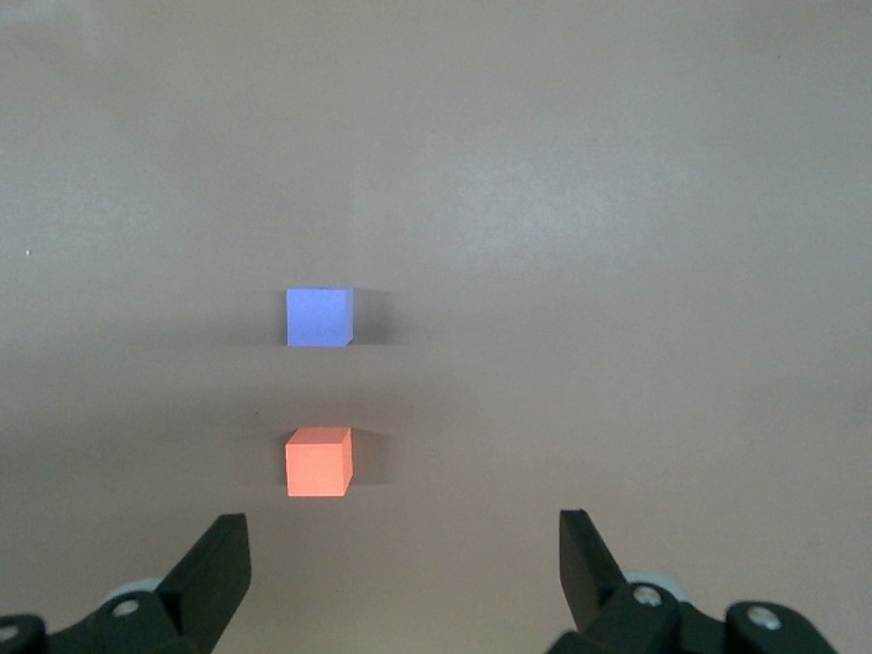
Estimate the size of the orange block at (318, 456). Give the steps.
Actual size ≈ 7.7 cm
Edges: (317, 427), (320, 495)
Size in pixels = sqrt((320 - 317)^2 + (495 - 427)^2) = 68 px
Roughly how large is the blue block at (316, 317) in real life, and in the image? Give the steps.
Actual size ≈ 6.6 cm
Edges: (288, 317), (352, 317)
Size in pixels = 352 - 288 = 64 px
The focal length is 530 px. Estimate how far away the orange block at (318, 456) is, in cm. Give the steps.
Distance = focal length * actual size / size in pixels = 530 * 7.7 / 68 = 60.0 cm
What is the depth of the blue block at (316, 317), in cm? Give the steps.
Distance = focal length * actual size / size in pixels = 530 * 6.6 / 64 = 54.7 cm
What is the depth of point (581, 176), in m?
0.591
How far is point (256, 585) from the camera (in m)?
0.659
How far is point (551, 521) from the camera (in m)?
0.648
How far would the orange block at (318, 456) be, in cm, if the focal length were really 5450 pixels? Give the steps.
Distance = focal length * actual size / size in pixels = 5450 * 7.7 / 68 = 617.1 cm
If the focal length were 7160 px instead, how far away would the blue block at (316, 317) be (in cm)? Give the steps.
Distance = focal length * actual size / size in pixels = 7160 * 6.6 / 64 = 738.4 cm
